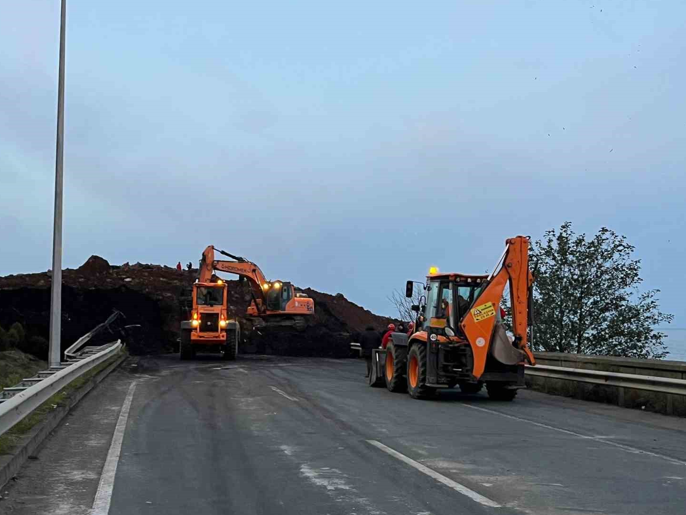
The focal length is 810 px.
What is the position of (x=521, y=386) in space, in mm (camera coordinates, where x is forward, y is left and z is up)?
(18137, -4014, -2908)

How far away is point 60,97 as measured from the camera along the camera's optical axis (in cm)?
2211

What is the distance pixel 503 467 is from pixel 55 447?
5.89 meters

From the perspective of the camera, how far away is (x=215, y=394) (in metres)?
18.9

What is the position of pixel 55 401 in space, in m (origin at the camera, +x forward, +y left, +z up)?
(14.47, 5.16, -2.59)

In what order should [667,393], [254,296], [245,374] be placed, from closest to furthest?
[667,393]
[245,374]
[254,296]

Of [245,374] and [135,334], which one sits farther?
[135,334]

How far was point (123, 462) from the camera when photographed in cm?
973

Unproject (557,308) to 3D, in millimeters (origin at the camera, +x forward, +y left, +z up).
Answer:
(28954, -7702, -1844)

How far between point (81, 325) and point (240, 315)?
1108 centimetres

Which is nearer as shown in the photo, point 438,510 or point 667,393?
point 438,510

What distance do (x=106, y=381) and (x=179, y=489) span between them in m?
15.1

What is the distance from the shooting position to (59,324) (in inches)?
785

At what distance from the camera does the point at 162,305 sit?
5008 centimetres

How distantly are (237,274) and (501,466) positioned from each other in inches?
1197

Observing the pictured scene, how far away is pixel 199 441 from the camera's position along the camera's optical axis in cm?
1134

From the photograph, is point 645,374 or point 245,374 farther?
point 245,374

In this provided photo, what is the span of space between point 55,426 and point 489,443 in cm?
668

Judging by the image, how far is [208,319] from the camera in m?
36.4

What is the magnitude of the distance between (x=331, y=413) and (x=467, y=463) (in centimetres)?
561

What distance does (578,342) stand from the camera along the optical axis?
28670 mm

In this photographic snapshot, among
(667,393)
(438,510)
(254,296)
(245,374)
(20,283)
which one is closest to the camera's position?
(438,510)

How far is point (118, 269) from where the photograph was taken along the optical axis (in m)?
63.6
